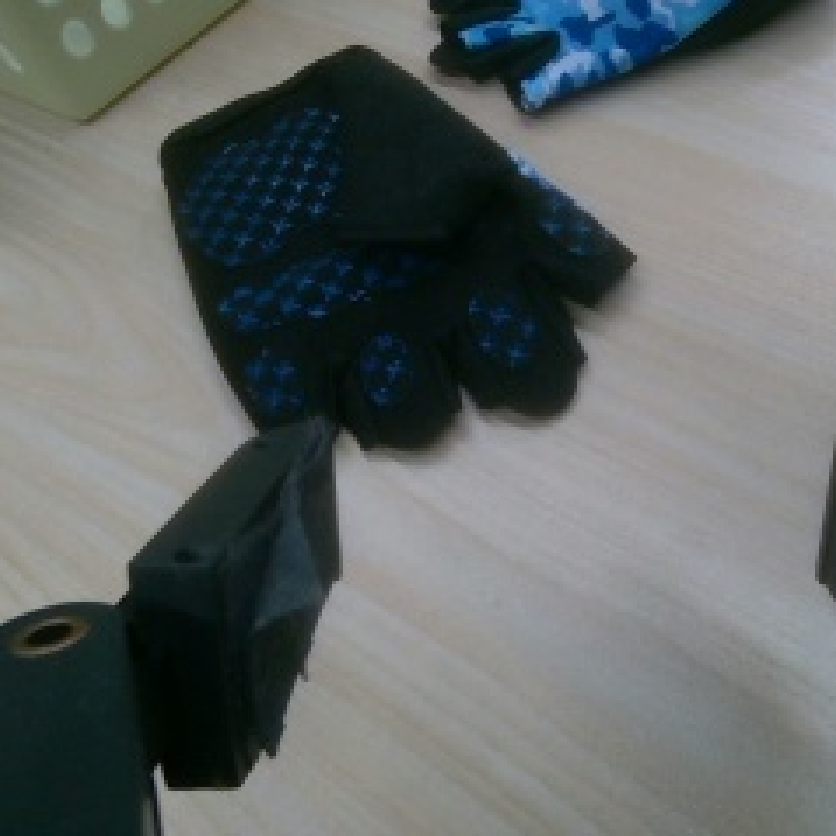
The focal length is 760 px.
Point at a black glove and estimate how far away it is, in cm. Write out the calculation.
Position in the image: (383, 246)
Edge pixels: (215, 342), (546, 184)
Apparent span = √((546 − 215)² + (342 − 184)²) = 367 px
Real span ≈ 8.4 cm
Depth = focal length × real span / apparent span = 760 × 8.4 / 367 = 17.4 cm
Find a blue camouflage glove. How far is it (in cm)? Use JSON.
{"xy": [554, 43], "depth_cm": 20.9}
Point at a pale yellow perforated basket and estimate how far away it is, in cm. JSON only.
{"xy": [61, 50], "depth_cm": 21.4}
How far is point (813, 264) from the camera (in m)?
0.172
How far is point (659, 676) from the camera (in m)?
0.128
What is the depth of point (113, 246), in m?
0.203
